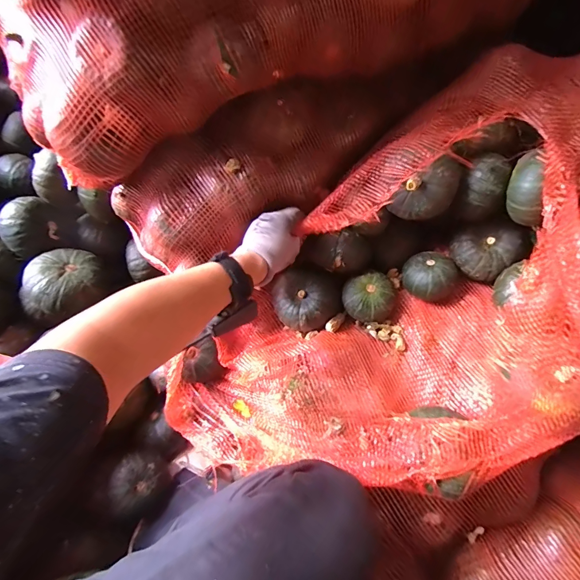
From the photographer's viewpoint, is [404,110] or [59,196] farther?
[59,196]

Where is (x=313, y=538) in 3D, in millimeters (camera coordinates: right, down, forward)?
(23, 236, 339)

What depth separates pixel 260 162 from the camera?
475 mm

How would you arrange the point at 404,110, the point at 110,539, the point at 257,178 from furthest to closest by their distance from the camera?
1. the point at 110,539
2. the point at 404,110
3. the point at 257,178

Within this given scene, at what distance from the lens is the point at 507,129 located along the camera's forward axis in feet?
1.526

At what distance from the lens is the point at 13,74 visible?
0.459 meters

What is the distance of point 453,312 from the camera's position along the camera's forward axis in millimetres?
533

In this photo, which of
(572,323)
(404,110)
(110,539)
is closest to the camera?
(572,323)

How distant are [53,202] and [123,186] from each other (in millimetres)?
160

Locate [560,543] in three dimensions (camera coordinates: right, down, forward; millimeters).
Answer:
(344, 320, 444)

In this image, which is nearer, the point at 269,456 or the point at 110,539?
the point at 269,456

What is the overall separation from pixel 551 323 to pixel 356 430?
26.5 centimetres

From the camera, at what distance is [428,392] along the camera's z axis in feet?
1.605

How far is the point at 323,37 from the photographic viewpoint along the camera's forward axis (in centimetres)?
43.5

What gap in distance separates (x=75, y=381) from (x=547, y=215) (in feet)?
1.642

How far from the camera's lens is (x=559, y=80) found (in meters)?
0.454

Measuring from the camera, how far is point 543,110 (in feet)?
1.458

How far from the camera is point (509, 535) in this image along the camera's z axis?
47.0 cm

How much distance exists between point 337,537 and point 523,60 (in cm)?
64.1

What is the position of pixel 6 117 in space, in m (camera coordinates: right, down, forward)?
(-0.518, -0.316, 0.638)

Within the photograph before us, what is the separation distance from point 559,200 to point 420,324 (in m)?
0.237

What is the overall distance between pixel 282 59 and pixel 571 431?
1.804ft

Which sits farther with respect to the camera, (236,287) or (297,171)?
(297,171)
